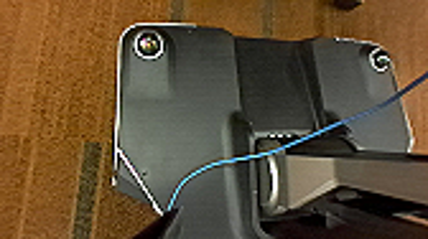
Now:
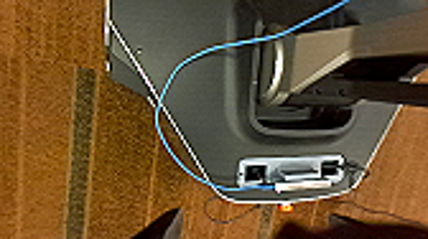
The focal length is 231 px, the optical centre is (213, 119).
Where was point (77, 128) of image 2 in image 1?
[80, 202]
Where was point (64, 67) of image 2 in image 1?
[73, 142]
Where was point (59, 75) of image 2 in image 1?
[67, 149]
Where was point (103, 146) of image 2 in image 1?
[105, 220]
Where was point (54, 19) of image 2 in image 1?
[67, 100]
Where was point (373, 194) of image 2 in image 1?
out of view
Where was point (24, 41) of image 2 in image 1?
[38, 123]
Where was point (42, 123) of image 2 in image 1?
[45, 200]
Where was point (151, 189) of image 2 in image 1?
out of view
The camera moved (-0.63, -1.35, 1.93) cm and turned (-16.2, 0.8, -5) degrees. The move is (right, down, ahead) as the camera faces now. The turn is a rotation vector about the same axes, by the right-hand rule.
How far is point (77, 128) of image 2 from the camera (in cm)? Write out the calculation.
Match in image 1: (80, 202)
Lens distortion: small
Corrected for the turn = (80, 202) rotated by (16.2, -0.8, 5) degrees = (79, 123)
Parallax in y = 123 - 128 = -5 px, too small to triangulate
Depth by eye ≈ 64.1 cm
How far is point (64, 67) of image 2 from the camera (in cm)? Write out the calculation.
Match in image 1: (73, 142)
Lens distortion: small
Corrected for the turn = (73, 142) rotated by (16.2, -0.8, 5) degrees = (67, 63)
Parallax in y = 63 - 67 = -4 px, too small to triangulate
Depth by eye ≈ 60.8 cm
